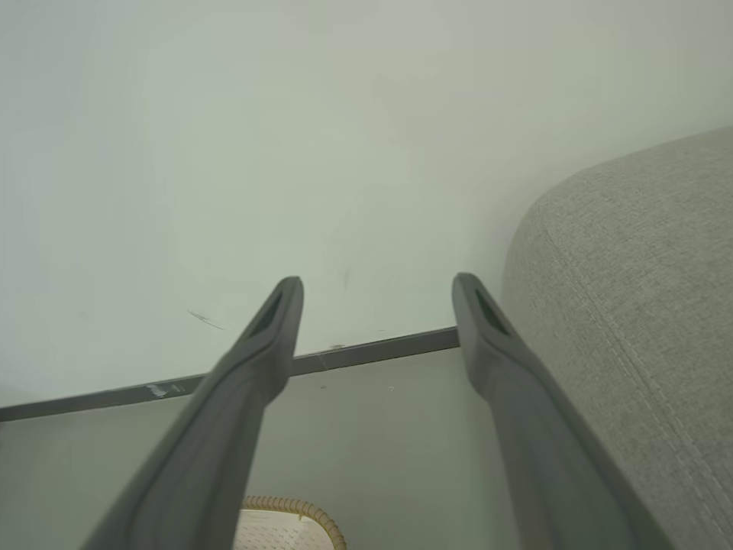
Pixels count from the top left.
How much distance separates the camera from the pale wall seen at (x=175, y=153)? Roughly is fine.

The pale wall seen at (x=175, y=153) sits about 439mm away.

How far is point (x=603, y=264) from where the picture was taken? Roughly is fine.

Looks like 233mm.

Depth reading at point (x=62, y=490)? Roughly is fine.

Somewhere near 655mm.

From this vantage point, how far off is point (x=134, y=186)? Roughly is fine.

469mm from the camera.

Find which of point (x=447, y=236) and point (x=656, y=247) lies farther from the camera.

It's point (x=447, y=236).

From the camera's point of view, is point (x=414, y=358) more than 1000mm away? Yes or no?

No.

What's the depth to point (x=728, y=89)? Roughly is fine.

The camera is 373mm from point (x=728, y=89).

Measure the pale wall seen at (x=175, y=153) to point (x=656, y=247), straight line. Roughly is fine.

Straight line: 466mm.

